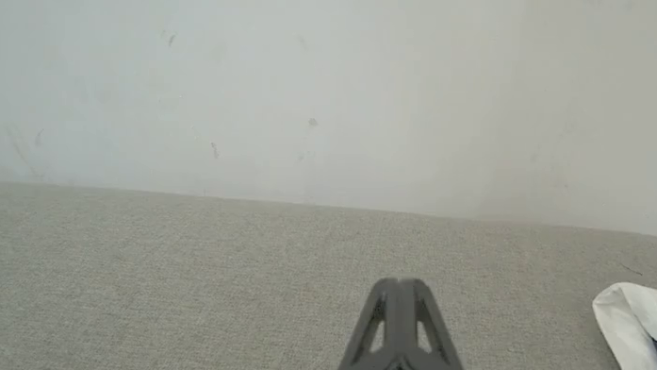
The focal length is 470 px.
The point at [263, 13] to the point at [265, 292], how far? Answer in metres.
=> 0.318 metres
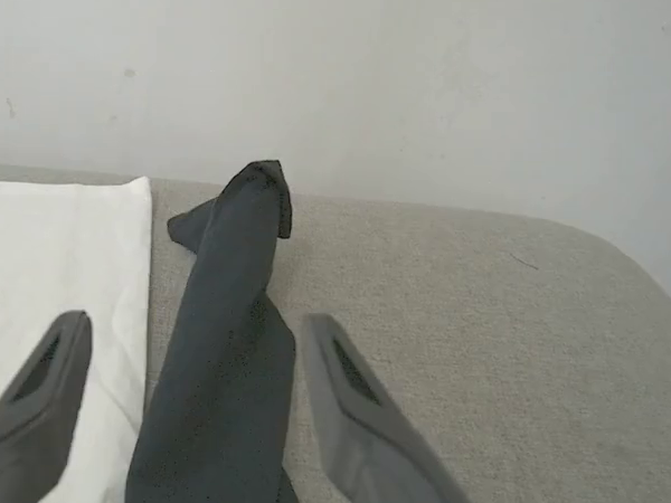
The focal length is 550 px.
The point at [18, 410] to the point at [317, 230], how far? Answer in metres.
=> 0.343 metres
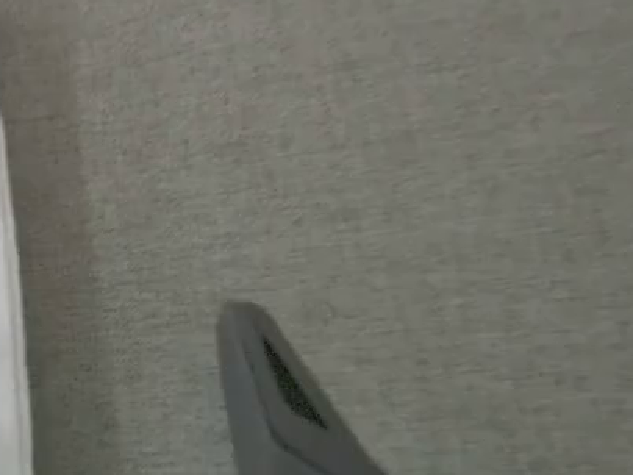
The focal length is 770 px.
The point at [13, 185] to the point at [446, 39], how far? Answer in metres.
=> 0.105 metres
